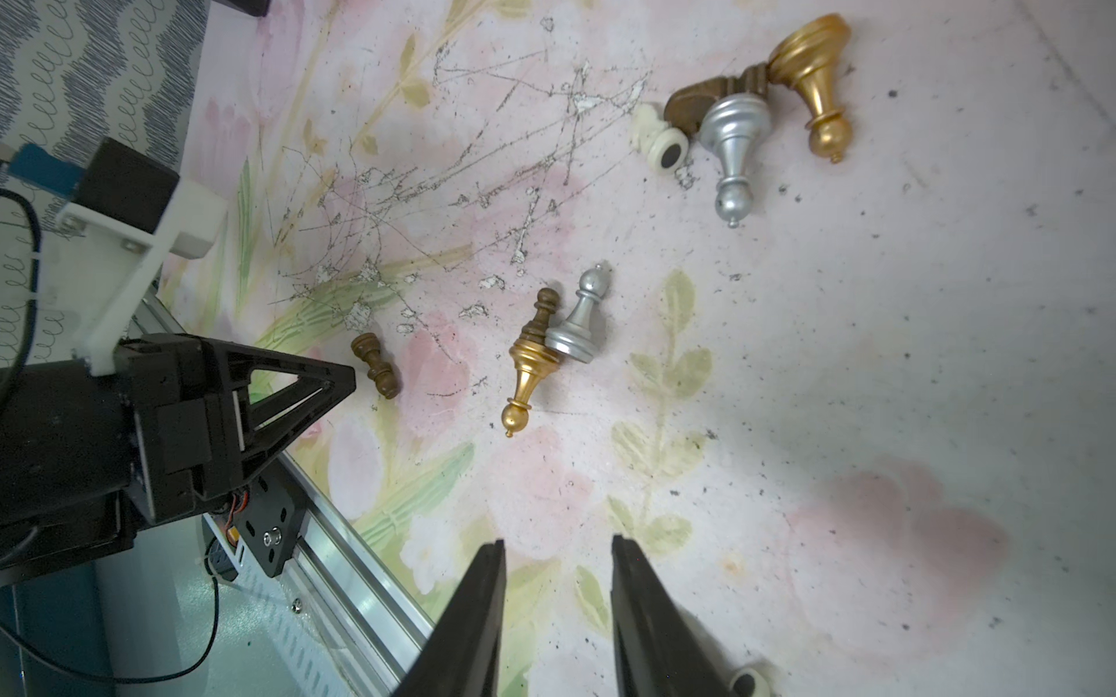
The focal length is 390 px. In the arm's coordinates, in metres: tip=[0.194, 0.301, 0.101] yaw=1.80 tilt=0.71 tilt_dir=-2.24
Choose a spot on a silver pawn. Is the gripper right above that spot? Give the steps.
Silver pawn: pixel (567, 337)
Going straight down, the gripper lands at: (649, 478)
Gap right in the image ≈ -0.028 m
Gap up in the image ≈ 0.058 m
Image right, in the arm's axes = (cos(yaw), sin(yaw)) = (cos(1.80), sin(1.80)) = (-0.227, 0.974)
Image up, in the arm's axes = (-sin(yaw), cos(yaw)) = (-0.974, -0.227)
Move = gap right × image right + gap up × image up = -0.028 × (-0.227, 0.974) + 0.058 × (-0.974, -0.227) = (-0.050, -0.040) m
New position = tip + move = (0.194, 0.301) + (-0.050, -0.040) = (0.144, 0.261) m
Distance to move = √((-0.050)² + (-0.040)²) = 0.064 m
Lined up (within 0.02 m)? 0.064 ≥ 0.02, so no
